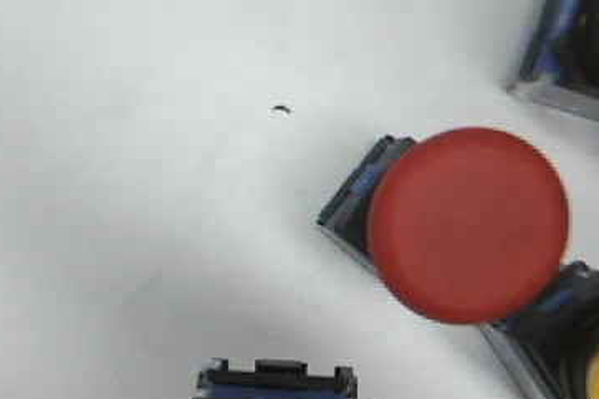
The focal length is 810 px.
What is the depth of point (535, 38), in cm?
21.1
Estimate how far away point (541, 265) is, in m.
0.157
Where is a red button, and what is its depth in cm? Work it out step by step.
Pixel: (467, 227)
Endpoints: (368, 225), (568, 225)
Size in pixels = 568 - 368 = 200 px
Real size ≈ 3.8 cm
Distance = focal length * real size / size in pixels = 810 * 3.8 / 200 = 15.4 cm
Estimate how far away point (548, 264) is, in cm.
15.7
